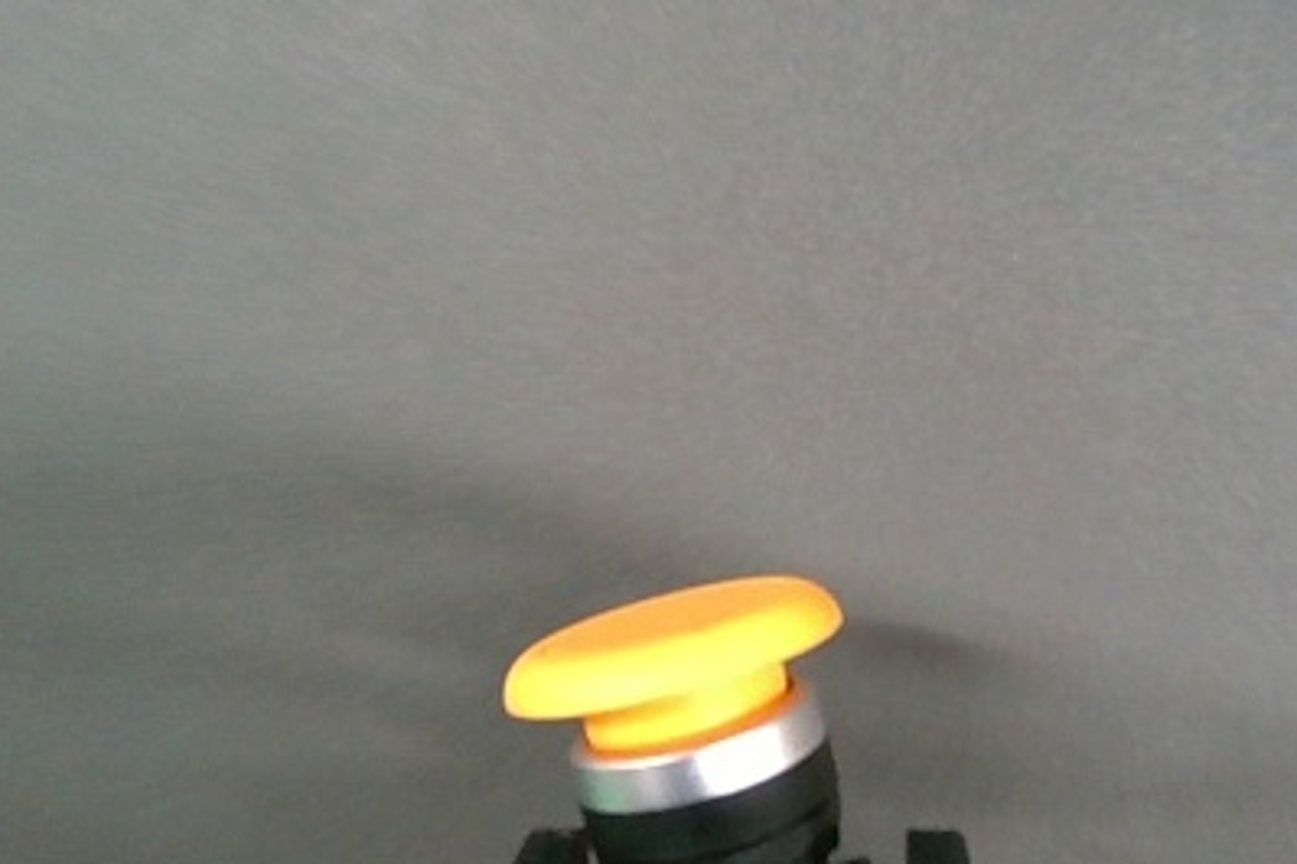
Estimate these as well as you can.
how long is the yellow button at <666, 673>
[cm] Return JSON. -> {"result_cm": 3.9}
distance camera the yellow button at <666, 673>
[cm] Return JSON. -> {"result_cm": 13.8}
